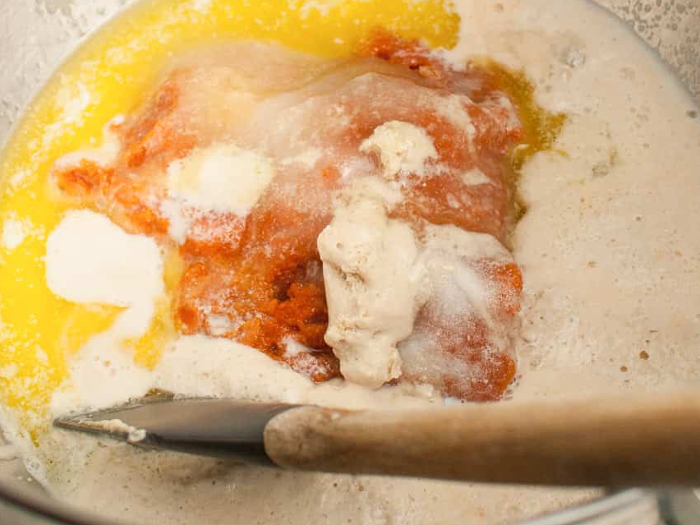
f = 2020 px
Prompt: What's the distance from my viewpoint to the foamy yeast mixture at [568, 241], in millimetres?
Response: 415

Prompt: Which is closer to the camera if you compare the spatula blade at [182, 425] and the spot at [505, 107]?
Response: spatula blade at [182, 425]

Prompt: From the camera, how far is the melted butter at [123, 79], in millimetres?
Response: 452

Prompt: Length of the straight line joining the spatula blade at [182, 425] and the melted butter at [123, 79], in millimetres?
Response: 112

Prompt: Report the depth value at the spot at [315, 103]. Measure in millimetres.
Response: 433

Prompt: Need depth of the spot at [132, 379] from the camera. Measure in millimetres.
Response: 401

